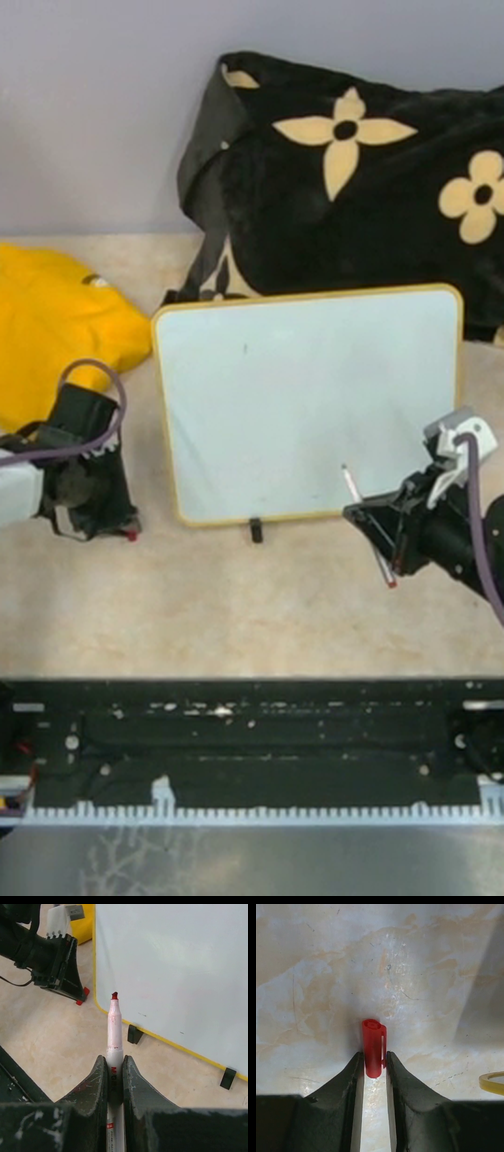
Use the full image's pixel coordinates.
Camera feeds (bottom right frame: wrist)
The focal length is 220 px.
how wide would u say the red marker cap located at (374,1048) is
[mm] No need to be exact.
15 millimetres
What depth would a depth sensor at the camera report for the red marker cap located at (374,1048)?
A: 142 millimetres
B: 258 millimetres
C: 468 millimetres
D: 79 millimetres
A
